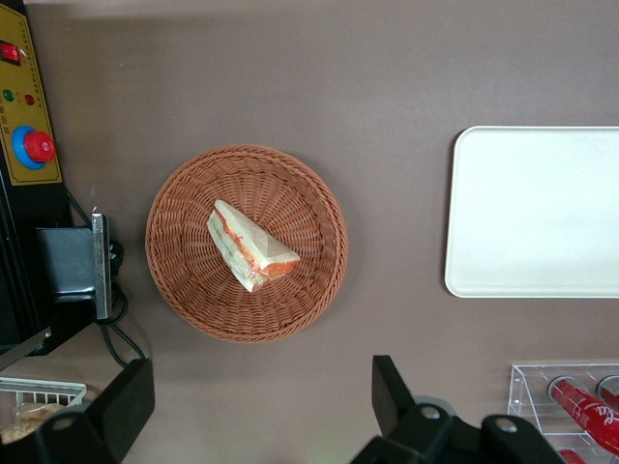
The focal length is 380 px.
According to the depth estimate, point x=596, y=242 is 588 mm from the camera.
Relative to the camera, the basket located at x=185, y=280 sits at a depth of 585 mm.
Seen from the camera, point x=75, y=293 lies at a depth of 556 mm.
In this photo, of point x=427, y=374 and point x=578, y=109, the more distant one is point x=427, y=374.
